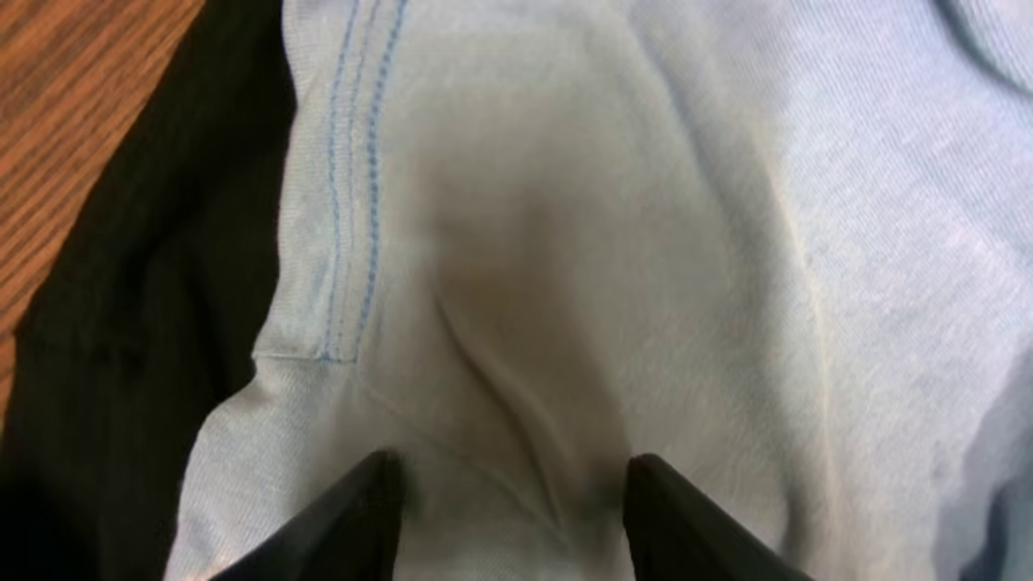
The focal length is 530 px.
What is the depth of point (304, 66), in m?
0.099
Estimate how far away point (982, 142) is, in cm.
10.4
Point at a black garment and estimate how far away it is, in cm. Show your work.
Pixel: (138, 330)
Edges: (60, 253), (254, 341)
Apparent size = sqrt((254 - 60)^2 + (341 - 253)^2) = 213 px
Physical size ≈ 4.3 cm
Distance = focal length * physical size / apparent size = 530 * 4.3 / 213 = 10.7 cm
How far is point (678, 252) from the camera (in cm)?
10.2
